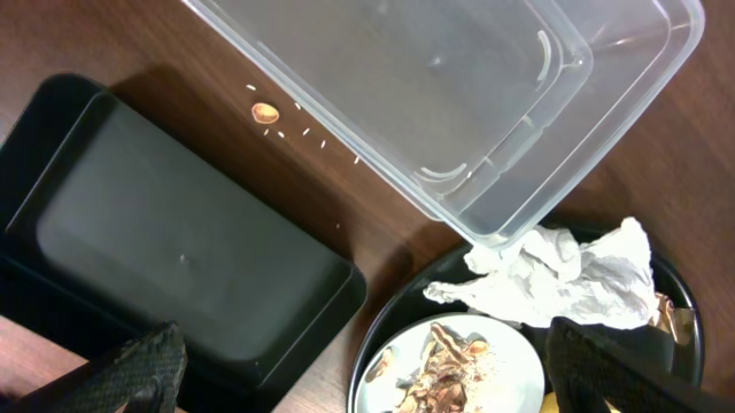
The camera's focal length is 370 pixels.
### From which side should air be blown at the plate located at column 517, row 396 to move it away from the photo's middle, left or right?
Left.

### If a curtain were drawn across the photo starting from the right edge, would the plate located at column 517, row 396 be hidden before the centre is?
Yes.

